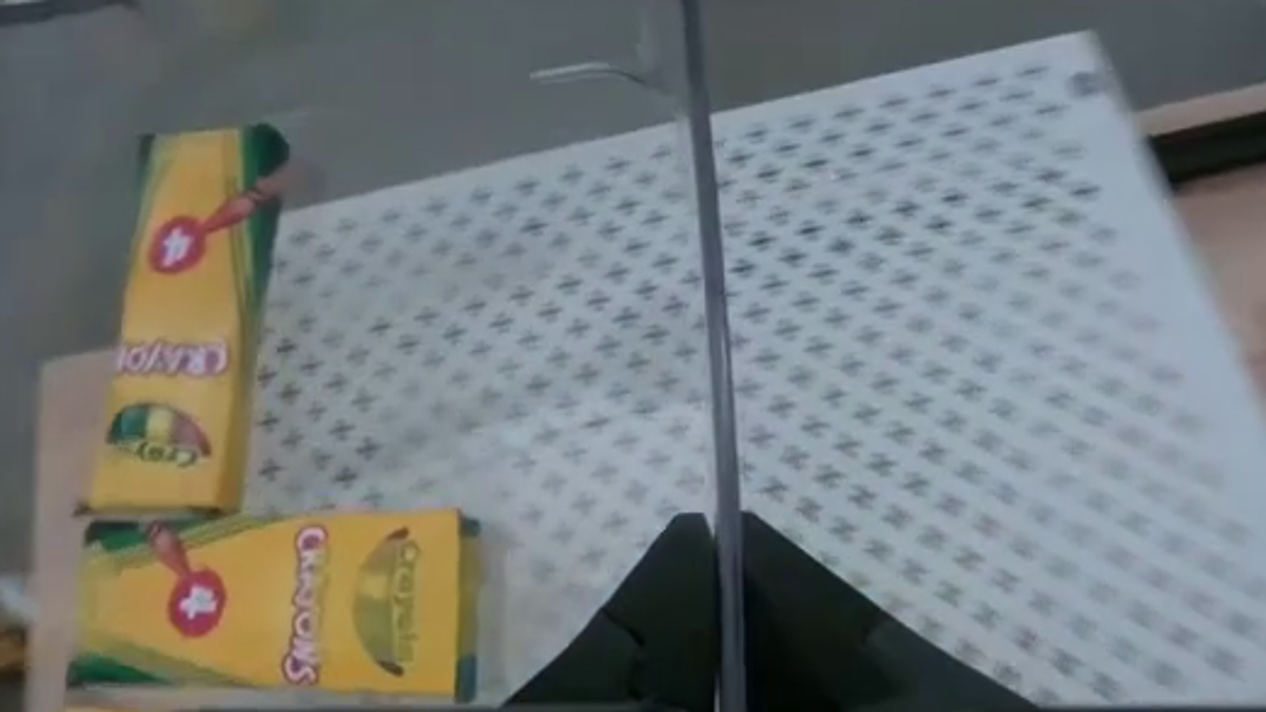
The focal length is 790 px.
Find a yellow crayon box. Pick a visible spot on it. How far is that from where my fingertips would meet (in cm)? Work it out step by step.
Where the fingertips would meet: pixel (724, 549), depth ≈ 11.0 cm
Yellow crayon box: pixel (309, 601), depth ≈ 15.1 cm
Forward = object depth - fingertip depth = 15.1 - 11.0 = 4.1 cm
Right of the fingertips ≈ -7.6 cm
Down from the fingertips ≈ 1.8 cm
Straight-line distance = sqrt(forward^2 + right^2 + down^2) = sqrt(4.1^2 + (-7.6)^2 + 1.8^2) = 8.8 cm
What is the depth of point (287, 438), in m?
0.256
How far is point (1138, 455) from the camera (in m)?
0.233
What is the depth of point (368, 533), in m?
0.154
